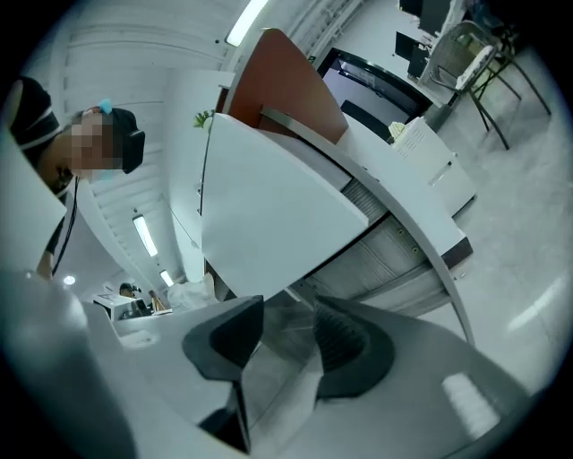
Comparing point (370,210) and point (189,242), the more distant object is point (189,242).
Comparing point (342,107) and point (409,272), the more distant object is point (342,107).
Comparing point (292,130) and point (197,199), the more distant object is point (197,199).
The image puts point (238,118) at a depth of 4.7 inches.
